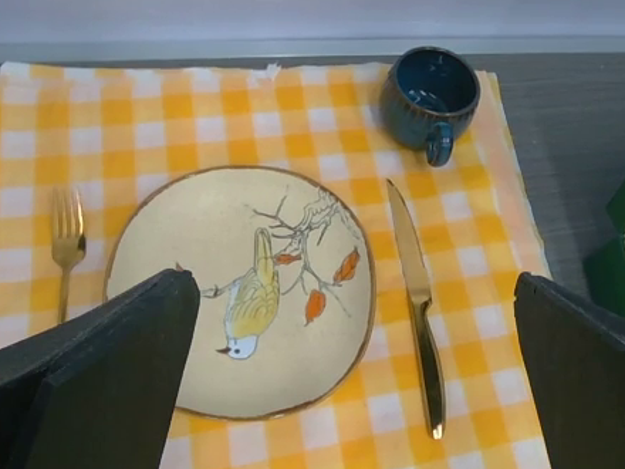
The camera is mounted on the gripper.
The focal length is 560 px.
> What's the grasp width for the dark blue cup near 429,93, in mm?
78 millimeters
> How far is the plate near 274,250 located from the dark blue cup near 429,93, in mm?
210 millimeters
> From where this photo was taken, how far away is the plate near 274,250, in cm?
43.8 centimeters
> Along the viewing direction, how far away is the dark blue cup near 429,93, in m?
0.520 meters
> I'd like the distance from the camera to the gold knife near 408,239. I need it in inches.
18.5 inches
